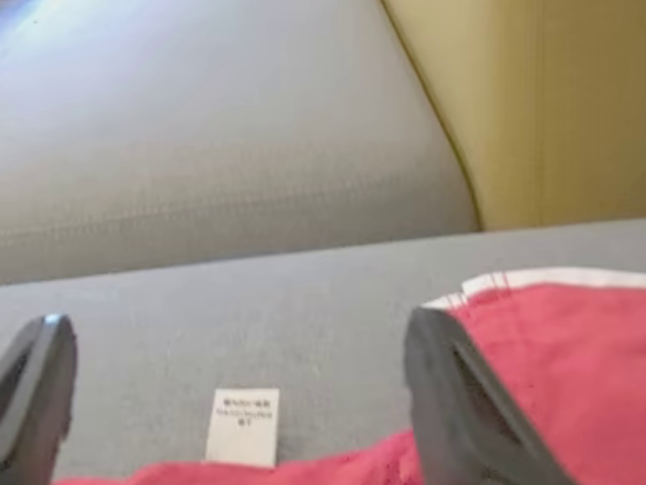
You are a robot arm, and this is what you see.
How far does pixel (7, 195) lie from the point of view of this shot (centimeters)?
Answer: 67 centimeters or so.
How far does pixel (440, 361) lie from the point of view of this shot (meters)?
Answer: The camera is 0.10 meters from pixel (440, 361).
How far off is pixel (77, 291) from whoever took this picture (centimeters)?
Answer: Around 47 centimeters.
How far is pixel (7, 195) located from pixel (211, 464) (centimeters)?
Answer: About 45 centimeters.
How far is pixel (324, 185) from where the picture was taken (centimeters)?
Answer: Around 65 centimeters.
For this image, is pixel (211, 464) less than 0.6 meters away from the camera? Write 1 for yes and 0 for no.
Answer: 1
